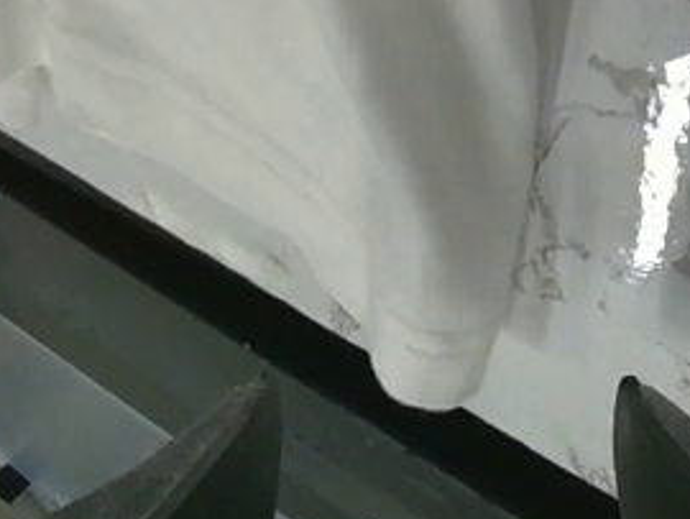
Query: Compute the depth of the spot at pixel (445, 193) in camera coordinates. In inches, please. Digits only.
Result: 5.9
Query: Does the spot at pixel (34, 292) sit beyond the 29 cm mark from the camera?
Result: Yes.
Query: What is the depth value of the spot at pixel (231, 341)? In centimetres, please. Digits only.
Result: 29.0
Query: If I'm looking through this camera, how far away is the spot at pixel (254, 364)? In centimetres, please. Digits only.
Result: 29.1
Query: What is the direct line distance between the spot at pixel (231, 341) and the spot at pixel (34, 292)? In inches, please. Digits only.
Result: 5.2
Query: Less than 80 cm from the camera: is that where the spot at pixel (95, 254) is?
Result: Yes.
